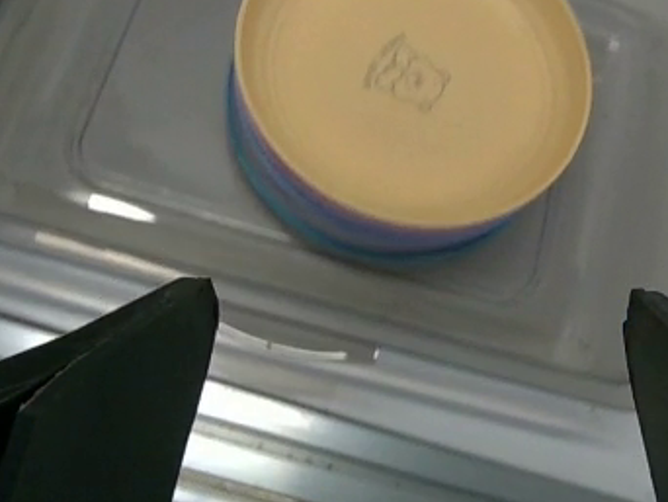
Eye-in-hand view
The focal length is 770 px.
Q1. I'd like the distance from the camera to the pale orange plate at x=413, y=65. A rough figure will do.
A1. Approximately 43 centimetres

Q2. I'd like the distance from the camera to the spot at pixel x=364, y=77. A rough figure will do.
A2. Approximately 43 centimetres

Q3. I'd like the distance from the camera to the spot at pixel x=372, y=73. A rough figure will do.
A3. Approximately 43 centimetres

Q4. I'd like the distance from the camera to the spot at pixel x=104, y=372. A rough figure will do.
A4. Approximately 11 centimetres

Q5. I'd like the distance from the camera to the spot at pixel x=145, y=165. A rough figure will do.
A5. Approximately 47 centimetres

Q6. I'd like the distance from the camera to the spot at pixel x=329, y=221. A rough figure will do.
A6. Approximately 42 centimetres

